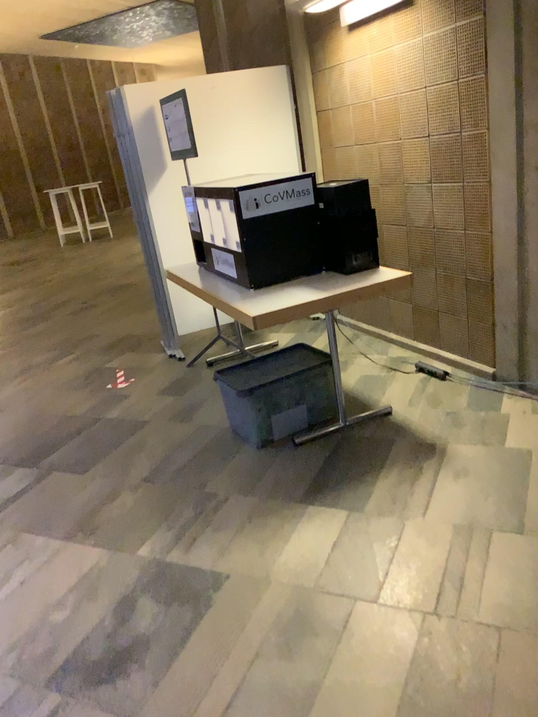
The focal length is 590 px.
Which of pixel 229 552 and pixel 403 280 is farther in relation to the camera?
pixel 403 280

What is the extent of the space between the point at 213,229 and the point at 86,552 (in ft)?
6.14

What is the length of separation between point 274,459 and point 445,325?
147 cm

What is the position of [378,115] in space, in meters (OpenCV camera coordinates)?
(0.67, -1.43, 3.61)

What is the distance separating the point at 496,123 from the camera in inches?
110

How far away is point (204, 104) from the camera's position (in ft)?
14.1

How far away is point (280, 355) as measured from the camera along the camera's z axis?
3254 mm

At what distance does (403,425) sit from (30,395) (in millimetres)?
2690

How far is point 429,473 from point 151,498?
1233 mm

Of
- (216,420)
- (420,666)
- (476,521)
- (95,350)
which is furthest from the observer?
(95,350)

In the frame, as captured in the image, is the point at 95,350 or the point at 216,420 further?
the point at 95,350

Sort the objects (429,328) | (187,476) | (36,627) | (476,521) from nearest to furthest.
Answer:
(36,627) → (476,521) → (187,476) → (429,328)

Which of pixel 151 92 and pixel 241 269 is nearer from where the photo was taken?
pixel 241 269

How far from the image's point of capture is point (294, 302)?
2709 mm

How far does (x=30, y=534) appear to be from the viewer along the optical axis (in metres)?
2.57

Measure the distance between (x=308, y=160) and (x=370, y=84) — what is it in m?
0.95

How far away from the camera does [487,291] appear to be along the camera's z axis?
3.16 m

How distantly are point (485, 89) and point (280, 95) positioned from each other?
6.65ft

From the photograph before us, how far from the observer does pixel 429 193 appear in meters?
3.40

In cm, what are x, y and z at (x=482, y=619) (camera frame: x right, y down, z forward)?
(64, 80, 177)

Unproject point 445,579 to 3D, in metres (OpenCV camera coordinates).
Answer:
(0.58, 0.75, 1.94)

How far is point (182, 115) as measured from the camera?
389 centimetres

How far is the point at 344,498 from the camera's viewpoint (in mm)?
2463
